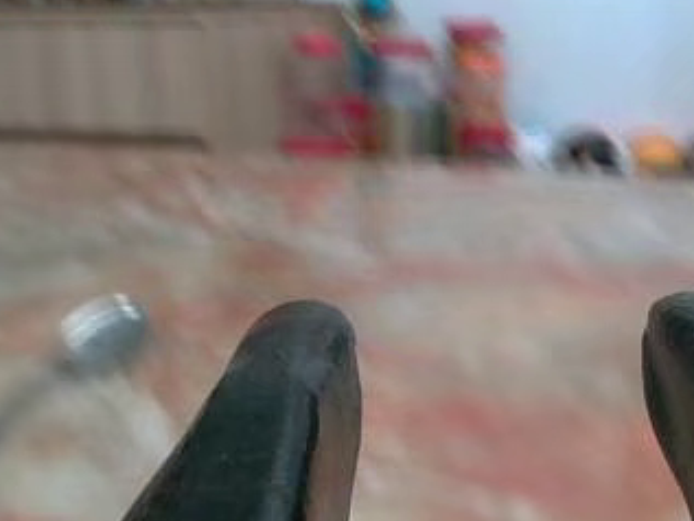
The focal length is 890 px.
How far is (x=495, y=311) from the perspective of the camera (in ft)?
1.742

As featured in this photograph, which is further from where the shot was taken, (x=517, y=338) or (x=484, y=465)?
(x=517, y=338)

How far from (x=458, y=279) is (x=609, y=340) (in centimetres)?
13.5

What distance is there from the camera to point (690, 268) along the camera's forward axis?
616 millimetres

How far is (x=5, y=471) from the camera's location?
359mm

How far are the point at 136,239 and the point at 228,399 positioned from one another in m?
0.639

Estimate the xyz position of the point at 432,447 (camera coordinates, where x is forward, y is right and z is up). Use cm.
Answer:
(37.1, 3.6, -7.9)

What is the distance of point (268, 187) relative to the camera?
87.3 centimetres

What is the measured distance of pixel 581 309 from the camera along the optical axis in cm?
53.1

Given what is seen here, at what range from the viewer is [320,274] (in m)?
0.605

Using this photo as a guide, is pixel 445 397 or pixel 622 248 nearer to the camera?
pixel 445 397

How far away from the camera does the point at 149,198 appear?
2.721 feet

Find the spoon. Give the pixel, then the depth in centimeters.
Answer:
[16,406], 41.2 centimeters

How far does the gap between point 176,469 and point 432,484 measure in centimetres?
28.7

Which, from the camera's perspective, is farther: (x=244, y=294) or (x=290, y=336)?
(x=244, y=294)

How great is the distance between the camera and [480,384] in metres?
0.431

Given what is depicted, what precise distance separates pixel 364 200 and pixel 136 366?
39.9 centimetres

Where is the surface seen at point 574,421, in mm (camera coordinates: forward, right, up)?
(390, 103, -73)
